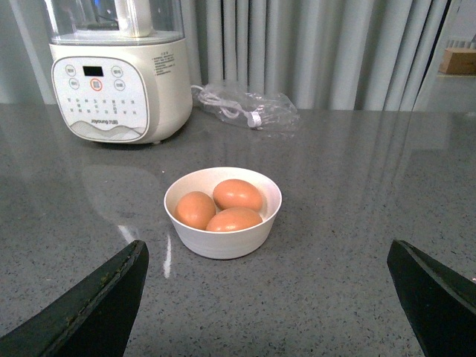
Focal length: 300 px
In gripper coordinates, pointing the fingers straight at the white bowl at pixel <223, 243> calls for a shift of 0.9 in left and 4.3 in down.
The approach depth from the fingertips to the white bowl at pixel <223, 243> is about 4.9 in.
